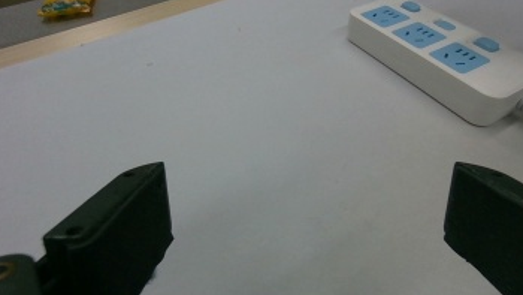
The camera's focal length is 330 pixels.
After a left-right flip of the image, is the blue switch at <483, 42> to the right or left of the yellow packet at <67, 3>?
left
If a wiper moved leftward across the whole photo, which would it pass later, the blue switch at <483, 42> or the yellow packet at <67, 3>?
the yellow packet
Hooking the power strip at <472, 74> and towing it leftward across the picture would take it which way, away from the centre or toward the centre?
toward the centre
